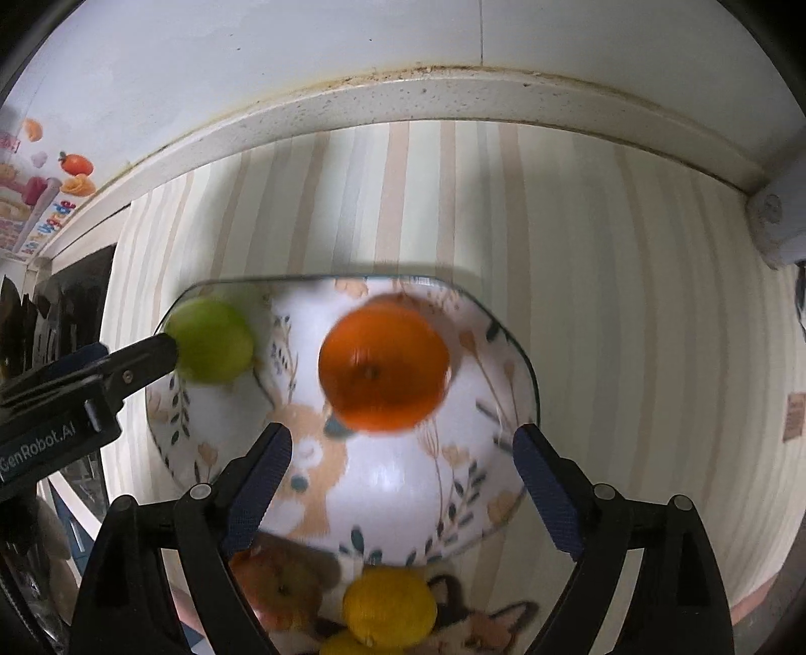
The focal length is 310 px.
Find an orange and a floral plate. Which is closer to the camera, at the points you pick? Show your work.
Orange: pixel (384, 362), depth ~ 12.7 cm
Floral plate: pixel (418, 494), depth ~ 16.4 cm
Comparison: 12.7 < 16.4
Answer: orange
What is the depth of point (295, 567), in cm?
15.6
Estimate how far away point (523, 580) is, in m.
0.153
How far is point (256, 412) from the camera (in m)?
0.189
